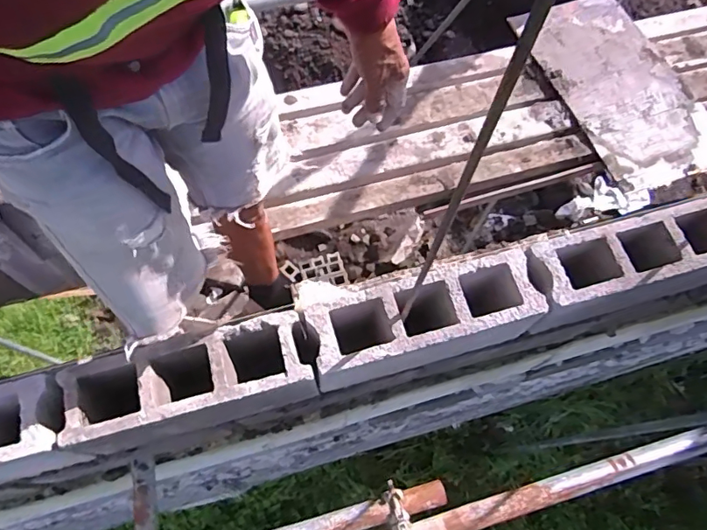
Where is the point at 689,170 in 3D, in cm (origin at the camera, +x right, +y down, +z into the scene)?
(91.9, -26.1, 141.7)

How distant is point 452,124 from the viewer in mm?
1478

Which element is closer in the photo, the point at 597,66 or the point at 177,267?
the point at 177,267

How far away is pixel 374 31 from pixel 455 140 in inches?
37.20

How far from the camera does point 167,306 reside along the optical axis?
713mm

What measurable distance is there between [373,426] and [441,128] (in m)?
1.215

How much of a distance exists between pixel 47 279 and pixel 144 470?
0.513m

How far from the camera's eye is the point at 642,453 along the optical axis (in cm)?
114.1

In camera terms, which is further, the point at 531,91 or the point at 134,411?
the point at 531,91

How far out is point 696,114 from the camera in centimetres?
148.6

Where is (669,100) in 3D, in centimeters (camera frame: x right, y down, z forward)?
(92.6, -48.4, 151.2)

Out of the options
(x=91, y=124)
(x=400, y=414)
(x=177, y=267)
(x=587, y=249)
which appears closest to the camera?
(x=91, y=124)

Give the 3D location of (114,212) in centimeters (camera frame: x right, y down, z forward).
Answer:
(-26.7, -5.8, 54.8)

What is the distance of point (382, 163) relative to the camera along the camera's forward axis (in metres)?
1.441

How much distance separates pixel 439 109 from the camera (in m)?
1.530

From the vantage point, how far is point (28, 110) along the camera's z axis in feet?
1.392

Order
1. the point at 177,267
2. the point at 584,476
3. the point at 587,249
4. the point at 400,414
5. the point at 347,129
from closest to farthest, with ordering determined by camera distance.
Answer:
the point at 177,267 → the point at 587,249 → the point at 584,476 → the point at 347,129 → the point at 400,414

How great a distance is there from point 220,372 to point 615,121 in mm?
1314

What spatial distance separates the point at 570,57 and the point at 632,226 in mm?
850

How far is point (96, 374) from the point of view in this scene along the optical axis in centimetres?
82.9

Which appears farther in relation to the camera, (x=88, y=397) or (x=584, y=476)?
(x=584, y=476)

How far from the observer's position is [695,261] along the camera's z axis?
931 millimetres

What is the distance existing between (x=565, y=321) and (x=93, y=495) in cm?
127.3
